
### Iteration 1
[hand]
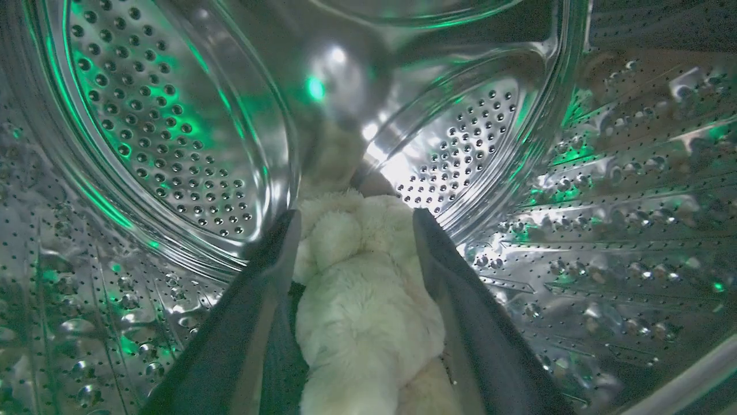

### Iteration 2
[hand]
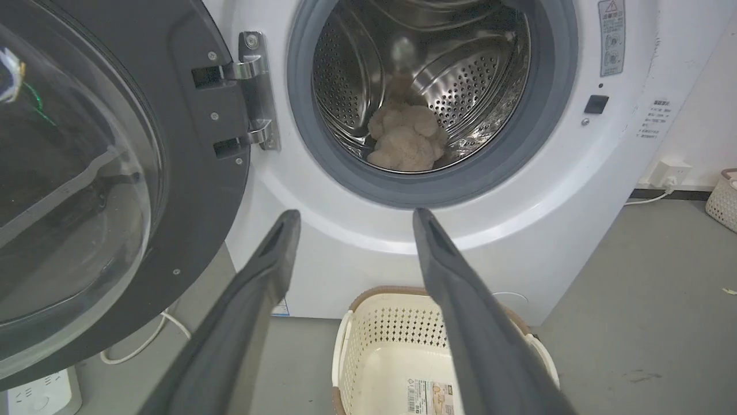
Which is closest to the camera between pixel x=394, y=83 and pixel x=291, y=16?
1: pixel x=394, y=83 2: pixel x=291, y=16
2: pixel x=291, y=16
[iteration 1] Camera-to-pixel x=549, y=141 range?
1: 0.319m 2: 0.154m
1: 0.319m
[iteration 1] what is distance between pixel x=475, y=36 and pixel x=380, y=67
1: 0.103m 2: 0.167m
1: 0.103m
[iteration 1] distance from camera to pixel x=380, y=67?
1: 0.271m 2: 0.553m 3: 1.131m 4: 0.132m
1: 0.271m
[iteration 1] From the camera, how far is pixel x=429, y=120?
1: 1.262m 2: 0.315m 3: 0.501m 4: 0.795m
2: 0.315m
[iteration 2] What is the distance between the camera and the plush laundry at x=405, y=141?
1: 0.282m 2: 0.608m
2: 0.608m
